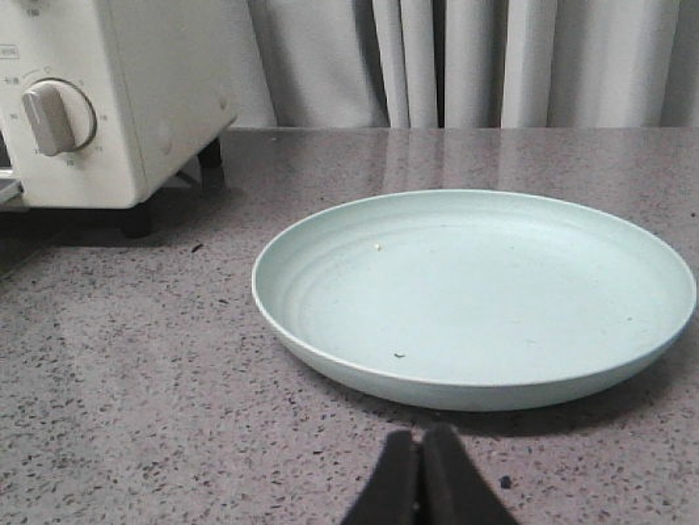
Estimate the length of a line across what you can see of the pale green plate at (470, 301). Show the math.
Actual size: about 18.4 cm
Edges: (256, 300), (695, 300)
Size in the image = 695 - 256 = 439 px
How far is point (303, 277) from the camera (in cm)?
32.6
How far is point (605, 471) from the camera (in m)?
0.219
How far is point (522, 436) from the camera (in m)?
0.234
